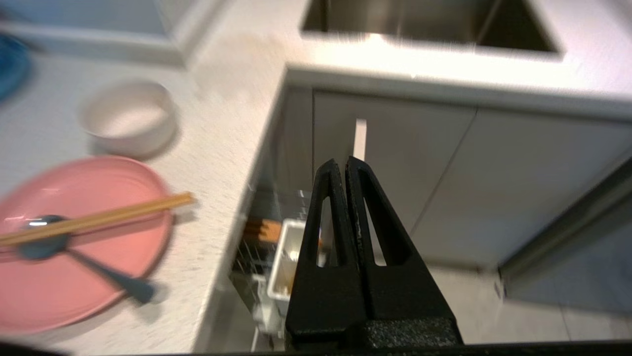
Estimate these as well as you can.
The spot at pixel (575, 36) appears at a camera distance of 66.9 cm.
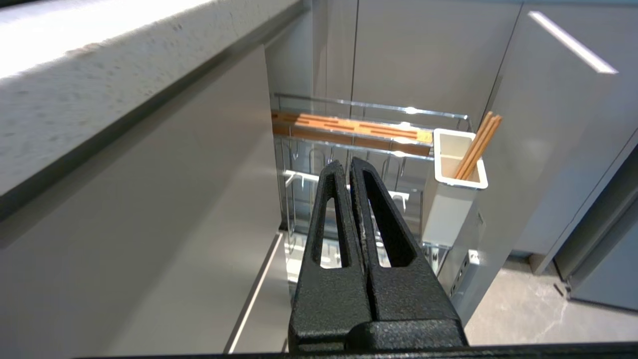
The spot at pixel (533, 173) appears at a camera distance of 45.2 cm.
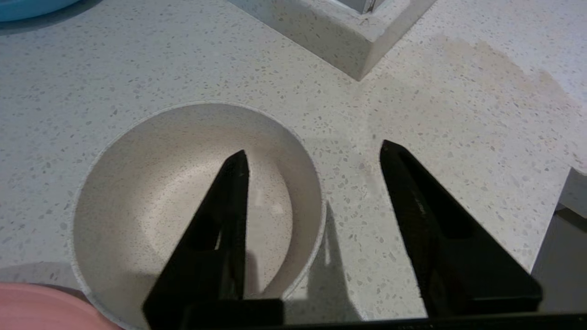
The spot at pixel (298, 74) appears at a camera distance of 26.6 cm.
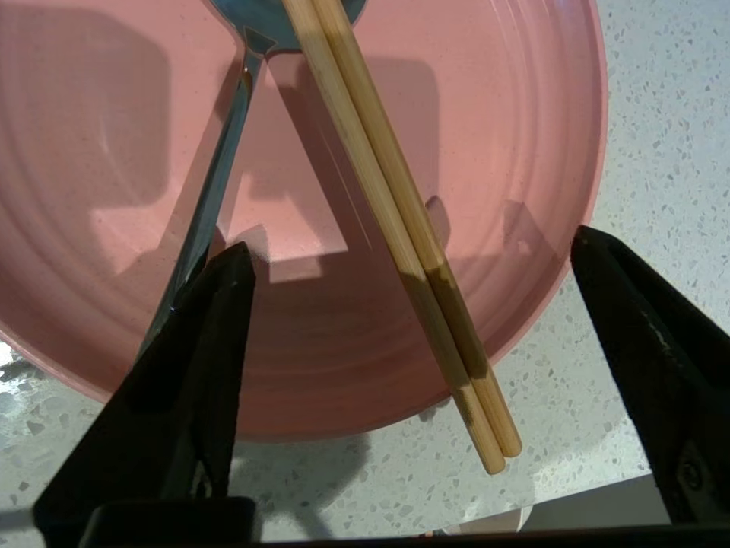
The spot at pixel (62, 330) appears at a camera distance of 12.4 cm.
